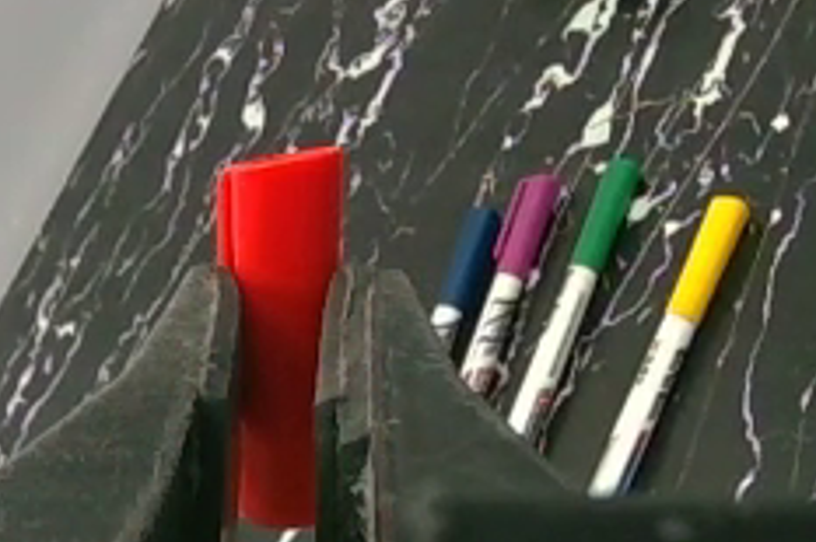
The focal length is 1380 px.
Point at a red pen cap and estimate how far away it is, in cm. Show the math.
Location: (274, 204)
Opposite edges: (278, 159), (278, 526)
Size in pixels = 526 - 159 = 367 px
Actual size ≈ 4.0 cm
Depth = focal length * actual size / size in pixels = 1380 * 4.0 / 367 = 15.0 cm
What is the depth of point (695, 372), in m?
0.414
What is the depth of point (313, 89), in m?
0.678
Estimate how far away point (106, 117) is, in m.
0.842
